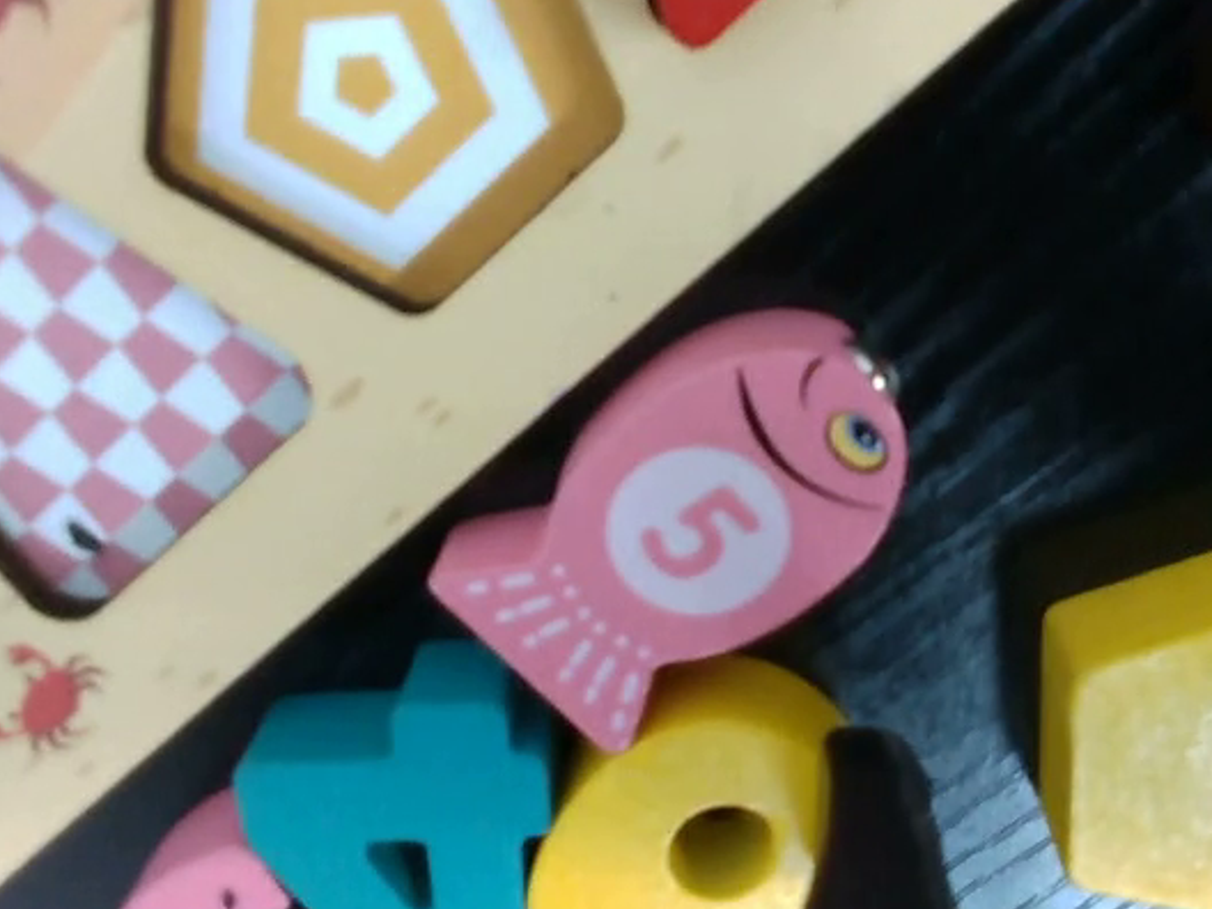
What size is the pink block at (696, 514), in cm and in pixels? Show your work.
Actual size ~ 4.0 cm
Opposite edges: (516, 670), (876, 360)
Size in pixels = sqrt((876 - 516)**2 + (670 - 360)**2) = 475 px
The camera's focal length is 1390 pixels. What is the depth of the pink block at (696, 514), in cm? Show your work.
Depth = focal length * actual size / size in pixels = 1390 * 4.0 / 475 = 11.7 cm
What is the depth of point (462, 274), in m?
0.115
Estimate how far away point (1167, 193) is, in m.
0.114
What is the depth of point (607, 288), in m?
0.112
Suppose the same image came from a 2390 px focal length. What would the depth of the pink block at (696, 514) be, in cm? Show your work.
Depth = focal length * actual size / size in pixels = 2390 * 4.0 / 475 = 20.1 cm
